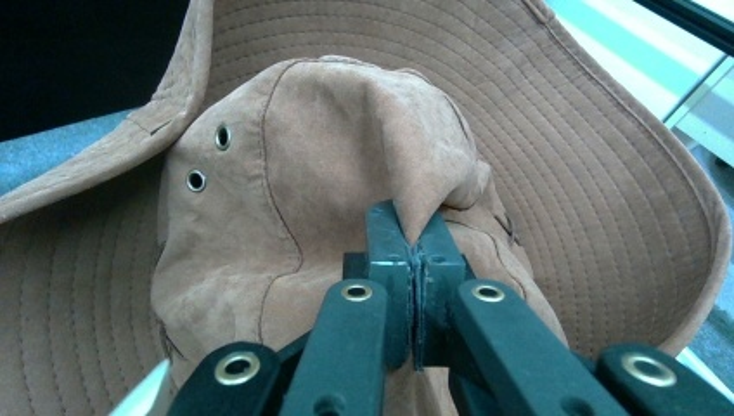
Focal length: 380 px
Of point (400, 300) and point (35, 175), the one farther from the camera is point (35, 175).
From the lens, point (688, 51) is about 41 inches away.
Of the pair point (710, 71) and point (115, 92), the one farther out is point (115, 92).
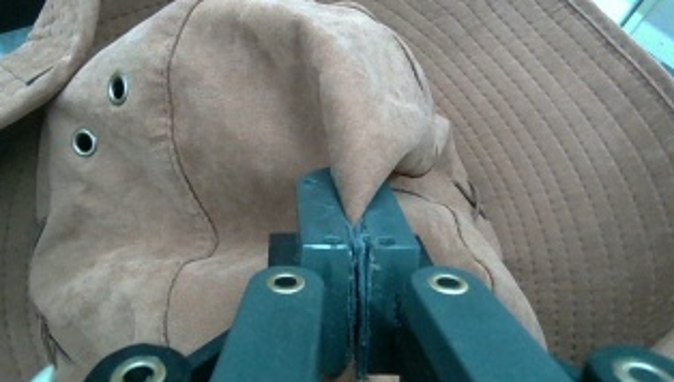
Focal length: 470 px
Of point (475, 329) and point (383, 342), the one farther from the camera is point (383, 342).
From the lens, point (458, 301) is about 3 inches away.
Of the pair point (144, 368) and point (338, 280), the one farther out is point (338, 280).
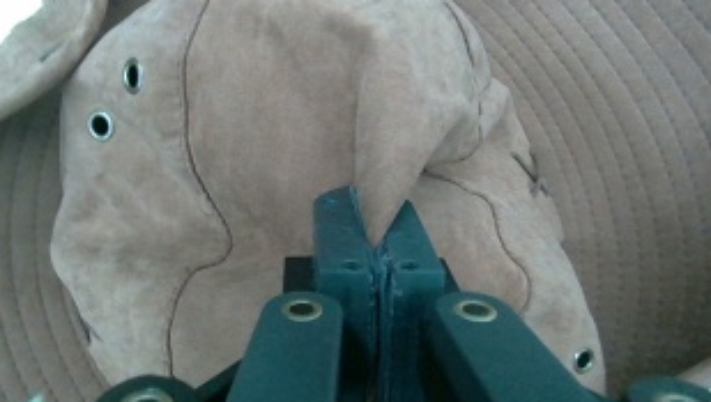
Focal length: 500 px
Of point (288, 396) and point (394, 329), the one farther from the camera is point (394, 329).
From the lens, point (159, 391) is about 2 inches away.
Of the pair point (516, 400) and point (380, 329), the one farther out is point (380, 329).
